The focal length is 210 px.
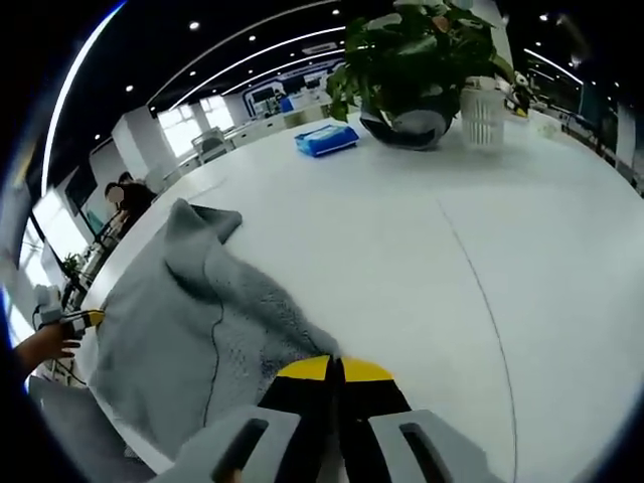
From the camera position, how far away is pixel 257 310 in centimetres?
14.3

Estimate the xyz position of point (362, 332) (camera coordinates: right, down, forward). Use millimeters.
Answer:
(20, 48, 132)

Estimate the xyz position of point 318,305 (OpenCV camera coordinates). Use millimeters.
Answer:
(-10, 35, 156)

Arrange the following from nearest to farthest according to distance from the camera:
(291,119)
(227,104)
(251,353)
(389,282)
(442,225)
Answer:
(251,353), (389,282), (442,225), (291,119), (227,104)

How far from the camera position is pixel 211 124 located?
4691mm

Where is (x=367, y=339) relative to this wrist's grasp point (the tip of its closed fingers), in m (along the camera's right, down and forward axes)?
(0.012, -0.004, 0.000)

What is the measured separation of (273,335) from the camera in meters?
0.132

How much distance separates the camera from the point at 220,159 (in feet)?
3.031

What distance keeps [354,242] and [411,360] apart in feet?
0.386

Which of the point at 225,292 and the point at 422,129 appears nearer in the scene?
the point at 225,292

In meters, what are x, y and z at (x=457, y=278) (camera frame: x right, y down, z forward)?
(0.094, 0.015, 0.139)

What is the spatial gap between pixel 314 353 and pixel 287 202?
227mm

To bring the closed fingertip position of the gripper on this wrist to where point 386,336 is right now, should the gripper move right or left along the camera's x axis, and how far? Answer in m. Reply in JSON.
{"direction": "right", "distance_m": 0.024}

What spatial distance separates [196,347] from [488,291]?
226mm

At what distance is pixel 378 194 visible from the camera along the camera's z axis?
0.245m

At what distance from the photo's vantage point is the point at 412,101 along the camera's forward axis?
0.830 feet

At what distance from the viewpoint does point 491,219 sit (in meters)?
0.168

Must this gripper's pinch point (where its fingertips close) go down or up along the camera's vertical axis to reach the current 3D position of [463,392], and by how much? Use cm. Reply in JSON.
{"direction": "down", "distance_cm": 2.0}

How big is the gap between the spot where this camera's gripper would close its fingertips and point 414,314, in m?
0.047

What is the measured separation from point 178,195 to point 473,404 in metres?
0.969

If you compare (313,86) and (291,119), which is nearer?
(291,119)

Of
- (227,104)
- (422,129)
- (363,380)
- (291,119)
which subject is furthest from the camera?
(227,104)

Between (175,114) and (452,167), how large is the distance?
6.536 m

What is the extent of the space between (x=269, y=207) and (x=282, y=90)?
593.9 cm

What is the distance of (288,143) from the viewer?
24.58 inches

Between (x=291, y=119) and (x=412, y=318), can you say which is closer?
(x=412, y=318)

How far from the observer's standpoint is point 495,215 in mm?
170
